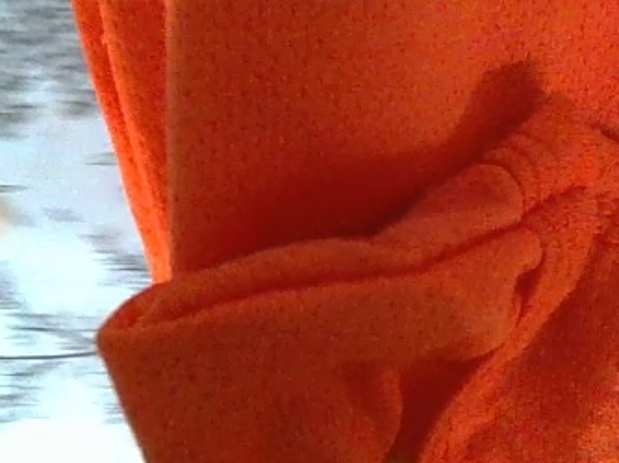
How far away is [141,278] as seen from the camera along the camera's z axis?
0.13 metres

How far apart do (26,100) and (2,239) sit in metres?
0.03

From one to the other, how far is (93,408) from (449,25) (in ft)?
0.32

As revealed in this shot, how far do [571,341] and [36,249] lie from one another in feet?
0.31

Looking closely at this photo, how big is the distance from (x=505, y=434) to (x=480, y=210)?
4.0 cm

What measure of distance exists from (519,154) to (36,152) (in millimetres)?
85

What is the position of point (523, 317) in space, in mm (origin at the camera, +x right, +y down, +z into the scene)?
(31, 12, 104)

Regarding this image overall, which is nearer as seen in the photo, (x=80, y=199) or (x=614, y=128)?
(x=614, y=128)

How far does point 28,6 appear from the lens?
126 mm

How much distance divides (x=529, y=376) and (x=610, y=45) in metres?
0.05

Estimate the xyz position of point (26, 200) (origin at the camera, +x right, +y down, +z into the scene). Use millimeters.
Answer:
(-52, -6, 133)

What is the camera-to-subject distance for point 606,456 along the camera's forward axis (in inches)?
4.35

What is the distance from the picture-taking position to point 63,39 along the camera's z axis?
5.00 inches

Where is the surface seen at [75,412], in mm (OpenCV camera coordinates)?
(-46, 35, 141)

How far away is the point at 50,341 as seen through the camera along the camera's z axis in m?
0.14

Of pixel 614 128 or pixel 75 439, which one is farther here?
pixel 75 439

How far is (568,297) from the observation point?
0.11 metres

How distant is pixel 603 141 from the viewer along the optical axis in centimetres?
10.7

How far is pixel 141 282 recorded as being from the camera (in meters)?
0.13

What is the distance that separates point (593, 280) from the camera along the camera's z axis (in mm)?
110
